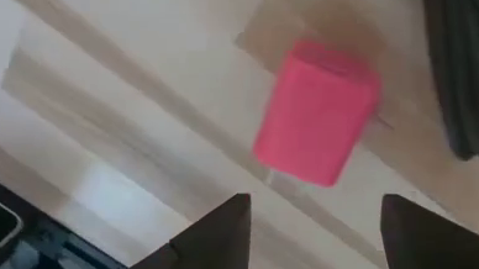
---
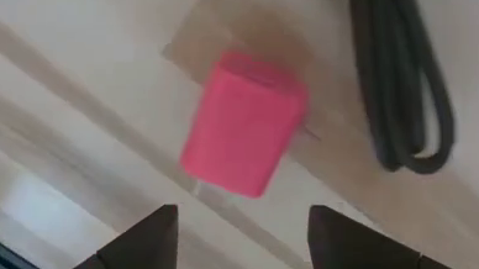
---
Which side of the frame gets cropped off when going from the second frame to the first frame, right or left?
Right

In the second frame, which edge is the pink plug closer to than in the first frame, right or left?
Left

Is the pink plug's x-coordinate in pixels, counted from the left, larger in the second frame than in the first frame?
No

